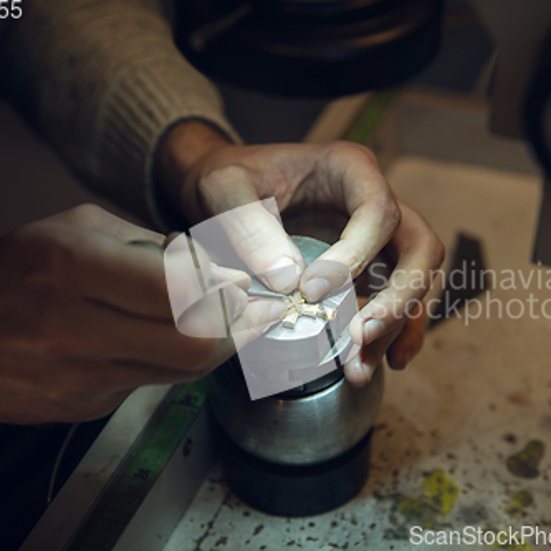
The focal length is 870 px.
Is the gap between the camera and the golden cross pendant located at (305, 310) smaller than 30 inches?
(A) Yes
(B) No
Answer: A
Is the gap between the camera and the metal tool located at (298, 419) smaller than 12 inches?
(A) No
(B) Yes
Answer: A
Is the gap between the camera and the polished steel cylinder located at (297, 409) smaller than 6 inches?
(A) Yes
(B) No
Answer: B
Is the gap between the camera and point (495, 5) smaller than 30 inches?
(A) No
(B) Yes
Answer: B
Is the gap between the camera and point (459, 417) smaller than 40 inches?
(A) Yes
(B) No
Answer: A
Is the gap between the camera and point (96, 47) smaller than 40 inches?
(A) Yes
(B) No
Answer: A
